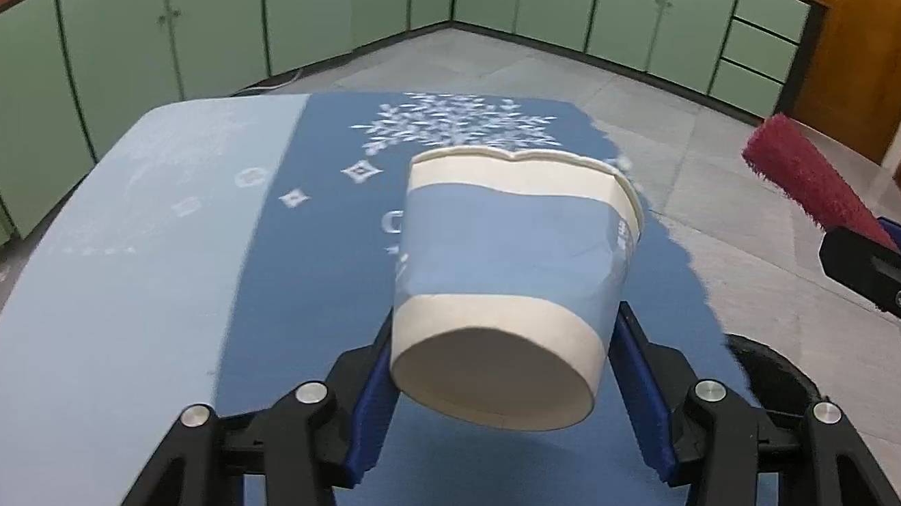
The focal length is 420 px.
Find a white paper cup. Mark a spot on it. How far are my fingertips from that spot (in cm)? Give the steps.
Where the fingertips would meet: at (508, 310), depth ≈ 13.1 cm
White paper cup: at (515, 247), depth ≈ 10.1 cm
Forward = object depth - fingertip depth = 10.1 - 13.1 = -3.0 cm
Right of the fingertips ≈ 0.2 cm
Down from the fingertips ≈ -2.4 cm
Straight-line distance = √(forward² + right² + down²) = √((-3.0)² + 0.2² + (-2.4)²) = 3.8 cm
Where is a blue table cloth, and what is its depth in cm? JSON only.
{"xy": [223, 253], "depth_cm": 25.0}
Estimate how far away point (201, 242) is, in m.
0.25
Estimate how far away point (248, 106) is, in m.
0.42
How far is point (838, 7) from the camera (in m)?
1.73
